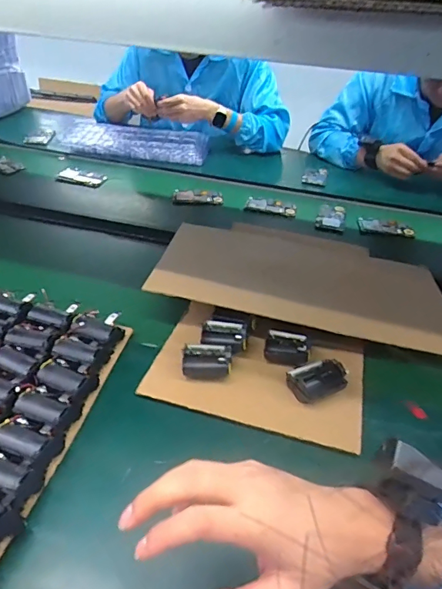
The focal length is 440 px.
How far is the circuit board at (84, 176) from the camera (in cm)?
116.8
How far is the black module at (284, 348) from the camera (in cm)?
66.5
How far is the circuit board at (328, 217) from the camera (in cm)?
105.0
